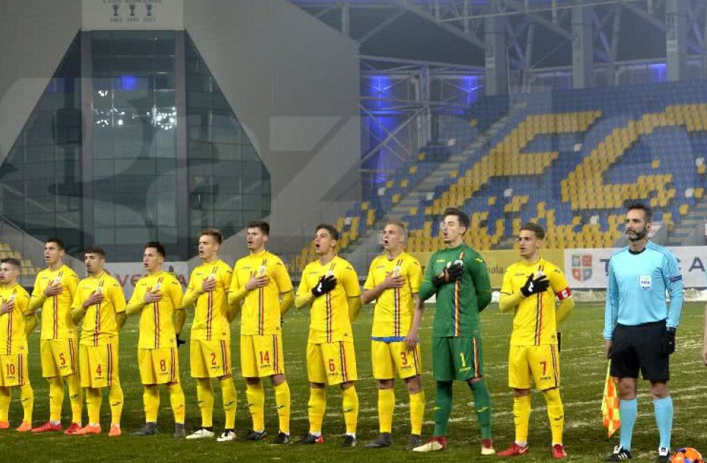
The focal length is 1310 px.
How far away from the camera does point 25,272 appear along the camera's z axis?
41477mm

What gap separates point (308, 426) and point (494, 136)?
3599cm

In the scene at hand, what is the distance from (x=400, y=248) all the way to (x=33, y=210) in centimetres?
3267

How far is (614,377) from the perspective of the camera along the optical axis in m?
10.6

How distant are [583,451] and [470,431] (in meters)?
1.67

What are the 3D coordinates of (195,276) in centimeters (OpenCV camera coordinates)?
(-151, 43, 1258)

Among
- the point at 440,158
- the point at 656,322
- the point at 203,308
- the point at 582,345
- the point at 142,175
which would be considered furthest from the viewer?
the point at 440,158

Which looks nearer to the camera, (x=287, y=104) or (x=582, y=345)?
(x=582, y=345)

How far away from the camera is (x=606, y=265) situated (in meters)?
36.5

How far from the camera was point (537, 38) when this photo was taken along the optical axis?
5298 centimetres

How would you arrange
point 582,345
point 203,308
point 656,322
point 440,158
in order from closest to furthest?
point 656,322, point 203,308, point 582,345, point 440,158

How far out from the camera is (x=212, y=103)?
4257 cm

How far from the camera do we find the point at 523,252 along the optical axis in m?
10.9

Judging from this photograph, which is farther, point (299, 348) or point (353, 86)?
point (353, 86)

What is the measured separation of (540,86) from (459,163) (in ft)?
29.6

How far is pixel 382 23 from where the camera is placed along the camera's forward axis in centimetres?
5028

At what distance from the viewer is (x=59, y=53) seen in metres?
41.8

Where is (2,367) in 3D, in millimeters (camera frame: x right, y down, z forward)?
(-3577, 1392, 13377)

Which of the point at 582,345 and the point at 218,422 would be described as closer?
the point at 218,422

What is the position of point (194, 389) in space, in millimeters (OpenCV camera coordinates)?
(-2014, 2014, 16688)

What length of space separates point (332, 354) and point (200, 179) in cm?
3121

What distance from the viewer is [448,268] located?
35.8 ft

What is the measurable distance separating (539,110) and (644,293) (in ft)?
126
